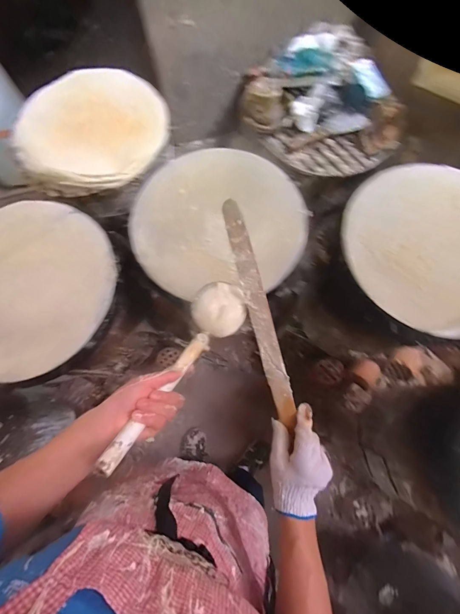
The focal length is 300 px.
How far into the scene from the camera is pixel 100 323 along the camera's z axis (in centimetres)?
59.8

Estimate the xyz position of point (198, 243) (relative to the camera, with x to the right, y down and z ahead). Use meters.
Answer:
(-0.065, -0.131, 0.620)

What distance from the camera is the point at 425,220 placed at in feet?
2.10

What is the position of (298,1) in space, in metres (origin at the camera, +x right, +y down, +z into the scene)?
(0.252, -1.128, 1.106)

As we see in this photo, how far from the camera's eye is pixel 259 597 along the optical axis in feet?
1.44

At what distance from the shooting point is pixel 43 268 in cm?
60.4

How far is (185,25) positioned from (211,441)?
63.21 inches

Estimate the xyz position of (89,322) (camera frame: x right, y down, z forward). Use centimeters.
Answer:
(-28.0, 3.0, 59.7)

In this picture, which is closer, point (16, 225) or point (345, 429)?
point (16, 225)

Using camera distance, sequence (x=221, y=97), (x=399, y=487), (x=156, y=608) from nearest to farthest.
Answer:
(x=156, y=608) → (x=399, y=487) → (x=221, y=97)

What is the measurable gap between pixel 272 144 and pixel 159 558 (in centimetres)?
81.3

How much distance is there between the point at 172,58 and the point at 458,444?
5.115ft

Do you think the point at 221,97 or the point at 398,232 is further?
the point at 221,97

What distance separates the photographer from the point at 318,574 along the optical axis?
0.38 m

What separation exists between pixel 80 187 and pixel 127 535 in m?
0.72

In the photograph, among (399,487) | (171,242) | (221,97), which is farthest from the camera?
(221,97)

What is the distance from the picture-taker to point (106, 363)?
0.81m

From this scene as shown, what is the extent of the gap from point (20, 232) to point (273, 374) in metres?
0.61

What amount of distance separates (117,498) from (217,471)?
34.6 centimetres

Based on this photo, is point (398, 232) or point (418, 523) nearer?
point (398, 232)

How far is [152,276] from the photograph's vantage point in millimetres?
622

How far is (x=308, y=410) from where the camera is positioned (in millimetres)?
441

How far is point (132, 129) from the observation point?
0.80 meters
